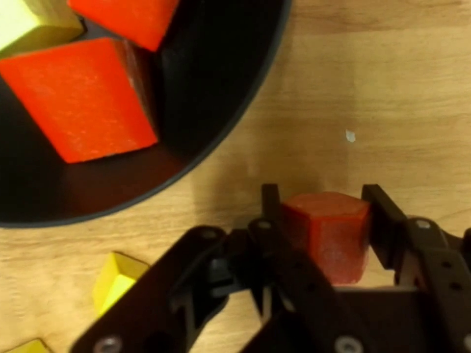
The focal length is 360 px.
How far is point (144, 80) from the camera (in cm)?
14.4
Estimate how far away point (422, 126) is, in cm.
17.8
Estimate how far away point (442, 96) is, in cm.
17.4
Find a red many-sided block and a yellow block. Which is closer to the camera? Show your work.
Red many-sided block: pixel (136, 18), depth ≈ 13.1 cm
Yellow block: pixel (123, 270), depth ≈ 17.5 cm
Comparison: 13.1 < 17.5
Answer: red many-sided block
